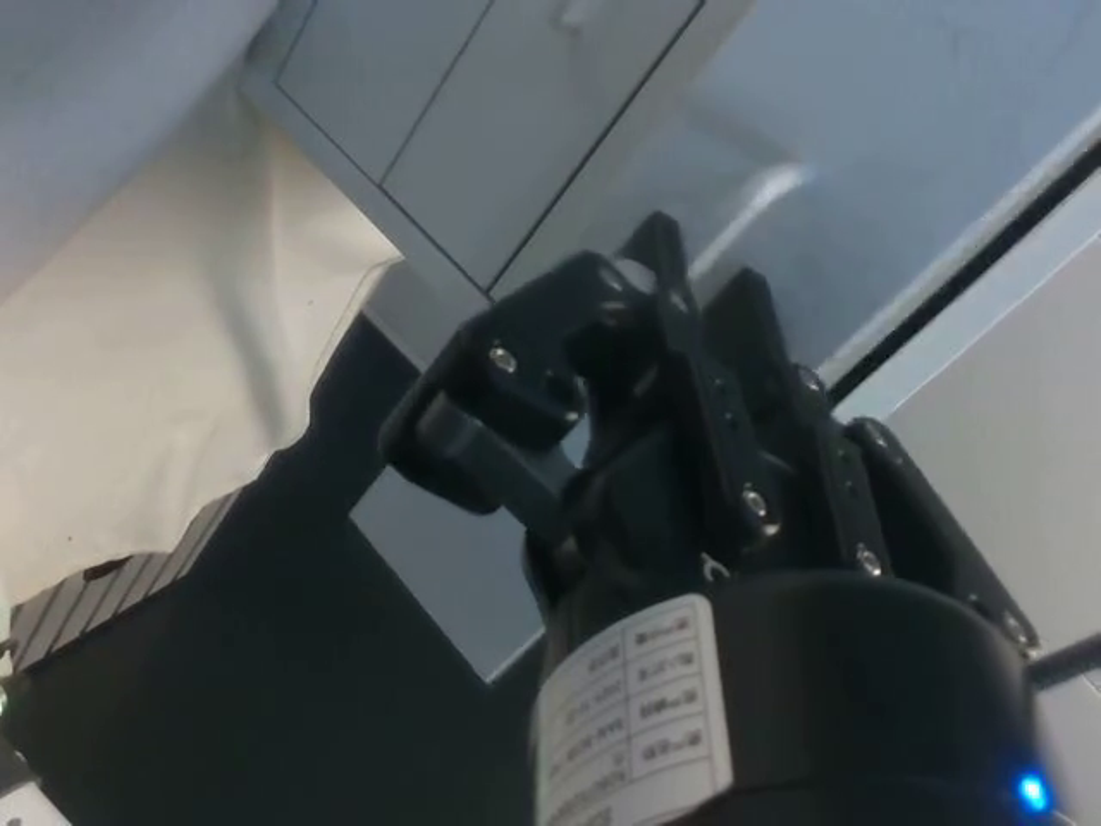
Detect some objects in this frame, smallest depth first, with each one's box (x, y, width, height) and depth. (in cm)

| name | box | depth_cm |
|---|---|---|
| white cloth | [0, 0, 275, 301] | 44.9 |
| gray metal cabinet | [384, 0, 316, 286] | 46.1 |
| gray metal cabinet | [279, 0, 211, 181] | 50.1 |
| white cloth | [0, 88, 397, 516] | 70.5 |

